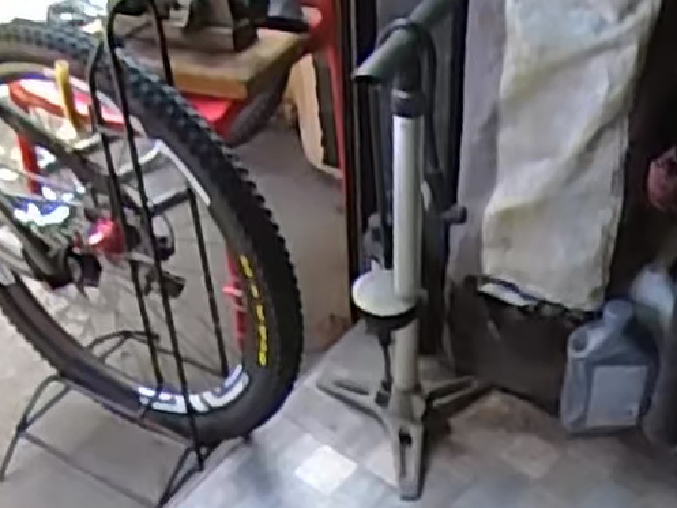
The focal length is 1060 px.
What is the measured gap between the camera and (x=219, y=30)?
1676mm

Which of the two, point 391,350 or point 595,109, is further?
point 391,350

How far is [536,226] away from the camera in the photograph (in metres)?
1.38

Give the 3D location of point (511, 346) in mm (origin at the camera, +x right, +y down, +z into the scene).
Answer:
(245, 131, 1512)

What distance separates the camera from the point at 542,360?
4.944 ft

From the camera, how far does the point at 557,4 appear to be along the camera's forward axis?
1.22 metres

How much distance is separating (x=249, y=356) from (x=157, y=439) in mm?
314

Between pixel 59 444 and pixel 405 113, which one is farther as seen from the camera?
pixel 59 444

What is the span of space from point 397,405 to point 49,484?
0.55m

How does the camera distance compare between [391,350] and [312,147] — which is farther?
[312,147]

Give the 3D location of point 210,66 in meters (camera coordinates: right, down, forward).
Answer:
(-0.199, -0.292, 1.643)

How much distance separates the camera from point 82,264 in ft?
4.71

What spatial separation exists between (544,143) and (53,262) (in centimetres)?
65.7

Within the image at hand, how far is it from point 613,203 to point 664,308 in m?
0.24

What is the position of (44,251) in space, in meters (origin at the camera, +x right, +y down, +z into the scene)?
(-0.394, -0.004, 1.412)

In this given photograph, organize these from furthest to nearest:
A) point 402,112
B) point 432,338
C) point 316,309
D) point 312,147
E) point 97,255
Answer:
point 312,147 > point 316,309 > point 432,338 > point 97,255 > point 402,112

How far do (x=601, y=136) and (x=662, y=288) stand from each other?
0.967ft

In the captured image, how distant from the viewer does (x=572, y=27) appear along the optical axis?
1.22 m

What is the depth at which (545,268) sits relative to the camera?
1422mm

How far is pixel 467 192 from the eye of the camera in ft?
4.82

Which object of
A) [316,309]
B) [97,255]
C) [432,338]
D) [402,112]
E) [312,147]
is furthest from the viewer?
[312,147]

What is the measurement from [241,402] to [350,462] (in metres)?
0.18

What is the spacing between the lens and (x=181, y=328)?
1563 millimetres
